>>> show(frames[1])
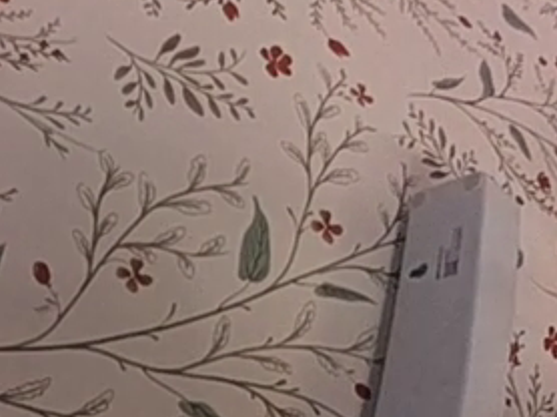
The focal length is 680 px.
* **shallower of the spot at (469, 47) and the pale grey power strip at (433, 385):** the pale grey power strip at (433, 385)
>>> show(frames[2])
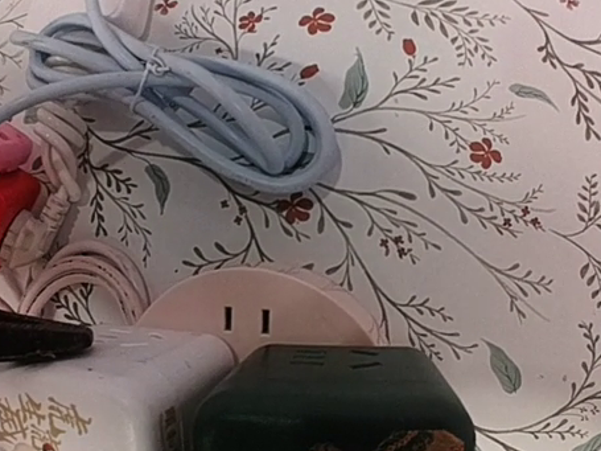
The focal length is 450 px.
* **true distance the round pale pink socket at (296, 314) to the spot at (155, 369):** 54 mm
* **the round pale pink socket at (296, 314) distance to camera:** 141 mm
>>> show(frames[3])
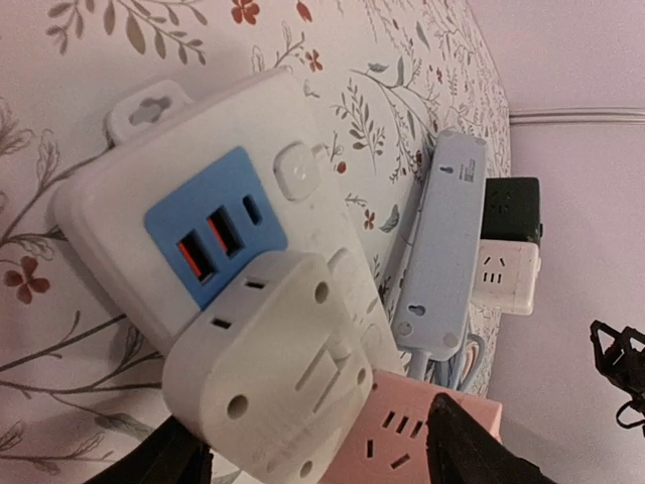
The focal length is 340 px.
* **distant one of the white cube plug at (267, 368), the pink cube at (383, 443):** the pink cube
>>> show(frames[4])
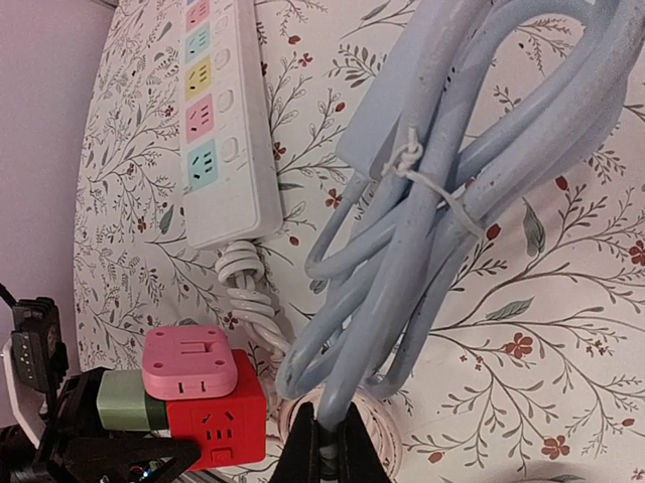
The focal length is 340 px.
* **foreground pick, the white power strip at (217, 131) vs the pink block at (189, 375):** the pink block
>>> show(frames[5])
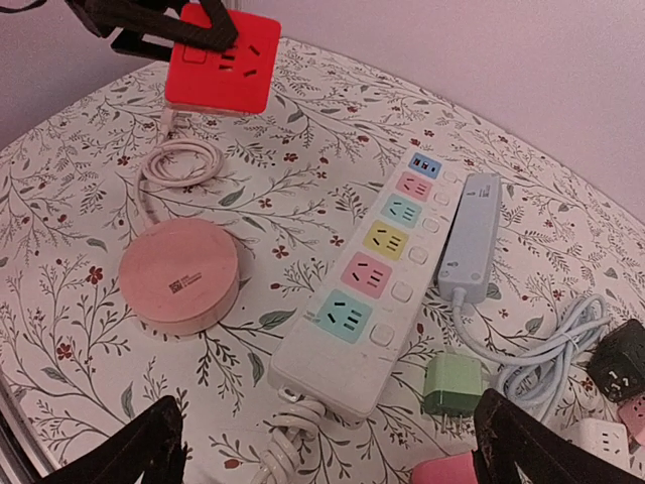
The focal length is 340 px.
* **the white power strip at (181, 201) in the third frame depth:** 73 mm
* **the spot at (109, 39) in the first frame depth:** 266 mm
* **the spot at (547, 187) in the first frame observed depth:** 375 mm
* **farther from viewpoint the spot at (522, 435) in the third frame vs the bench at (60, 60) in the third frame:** the spot at (522, 435) in the third frame
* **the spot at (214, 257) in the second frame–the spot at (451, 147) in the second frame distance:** 118 mm
